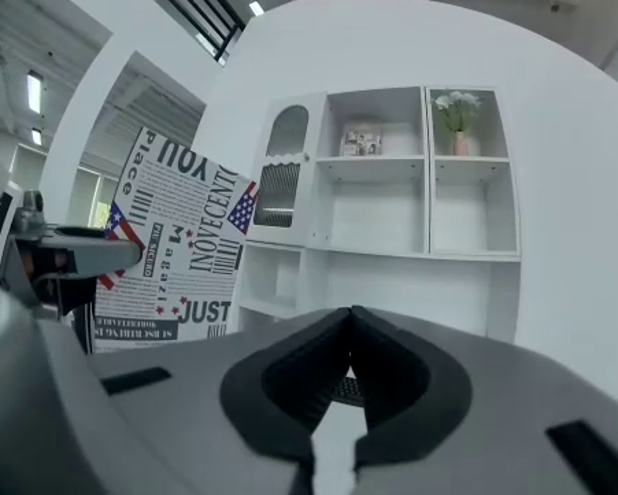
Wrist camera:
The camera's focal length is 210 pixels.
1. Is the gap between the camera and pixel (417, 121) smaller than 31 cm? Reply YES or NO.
NO
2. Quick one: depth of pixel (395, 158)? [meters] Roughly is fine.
0.58 m
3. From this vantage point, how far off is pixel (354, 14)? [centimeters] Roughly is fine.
91 cm
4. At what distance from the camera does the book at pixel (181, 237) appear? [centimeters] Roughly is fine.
23 cm
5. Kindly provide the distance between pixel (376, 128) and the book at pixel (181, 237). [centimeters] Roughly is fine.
85 cm
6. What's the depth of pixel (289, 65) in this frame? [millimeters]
1094 mm
